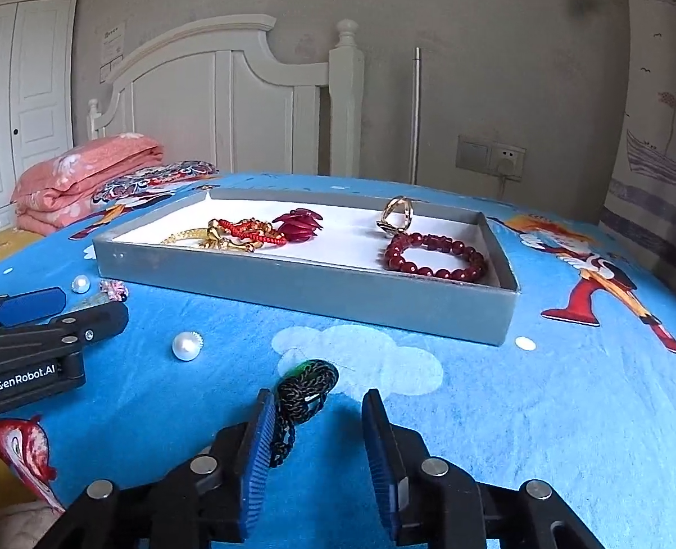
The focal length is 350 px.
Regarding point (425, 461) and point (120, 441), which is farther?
point (120, 441)

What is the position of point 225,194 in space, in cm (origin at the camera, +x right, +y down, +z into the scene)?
(-12.1, -9.1, 36.1)

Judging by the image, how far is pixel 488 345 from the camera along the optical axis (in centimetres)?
17.0

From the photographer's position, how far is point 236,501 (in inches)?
2.37

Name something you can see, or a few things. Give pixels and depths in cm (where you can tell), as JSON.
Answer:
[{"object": "grey tray", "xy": [304, 288], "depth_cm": 18.4}, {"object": "black cord", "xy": [307, 384]}, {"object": "dark red bead bracelet", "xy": [434, 258]}]

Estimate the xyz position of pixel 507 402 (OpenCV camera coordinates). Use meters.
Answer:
(0.075, 0.053, 0.132)

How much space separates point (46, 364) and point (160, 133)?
1.397 metres

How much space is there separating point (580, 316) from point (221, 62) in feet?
3.912

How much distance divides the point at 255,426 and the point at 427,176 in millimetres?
878

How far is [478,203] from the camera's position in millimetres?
507

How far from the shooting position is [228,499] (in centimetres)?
6.1

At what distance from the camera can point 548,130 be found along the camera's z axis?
68.2 cm

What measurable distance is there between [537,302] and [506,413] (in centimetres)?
12.2

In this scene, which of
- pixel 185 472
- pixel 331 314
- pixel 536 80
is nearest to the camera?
pixel 185 472

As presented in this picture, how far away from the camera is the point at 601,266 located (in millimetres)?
305

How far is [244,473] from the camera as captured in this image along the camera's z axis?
0.068 m

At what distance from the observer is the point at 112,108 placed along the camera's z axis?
1295 millimetres

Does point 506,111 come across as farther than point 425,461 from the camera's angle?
Yes
